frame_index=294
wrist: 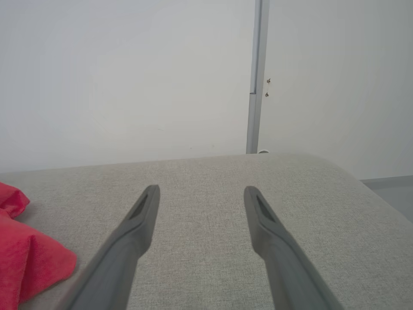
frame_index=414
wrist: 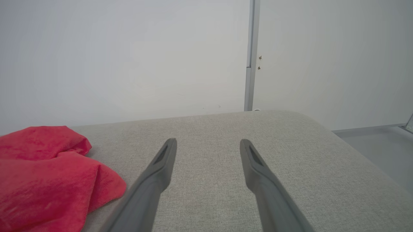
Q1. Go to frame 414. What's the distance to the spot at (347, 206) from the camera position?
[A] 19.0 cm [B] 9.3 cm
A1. A

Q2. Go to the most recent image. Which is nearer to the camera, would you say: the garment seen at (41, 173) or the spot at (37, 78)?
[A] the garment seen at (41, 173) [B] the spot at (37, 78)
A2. A

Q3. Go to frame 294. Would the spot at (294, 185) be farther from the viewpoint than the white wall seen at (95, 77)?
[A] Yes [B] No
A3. B

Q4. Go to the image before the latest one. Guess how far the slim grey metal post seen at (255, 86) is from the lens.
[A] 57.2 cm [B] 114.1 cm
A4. A

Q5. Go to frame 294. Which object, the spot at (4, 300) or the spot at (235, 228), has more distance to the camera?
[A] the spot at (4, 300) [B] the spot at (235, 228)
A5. B

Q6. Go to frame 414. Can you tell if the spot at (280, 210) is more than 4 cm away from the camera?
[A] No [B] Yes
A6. B

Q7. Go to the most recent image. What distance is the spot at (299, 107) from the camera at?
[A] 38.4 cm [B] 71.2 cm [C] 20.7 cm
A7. B

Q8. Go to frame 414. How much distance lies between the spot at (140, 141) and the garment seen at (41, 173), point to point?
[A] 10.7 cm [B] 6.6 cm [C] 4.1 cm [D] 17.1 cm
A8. D

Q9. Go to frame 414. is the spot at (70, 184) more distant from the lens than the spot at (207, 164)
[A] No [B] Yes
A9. A

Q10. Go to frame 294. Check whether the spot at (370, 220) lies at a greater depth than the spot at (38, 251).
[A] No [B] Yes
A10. B

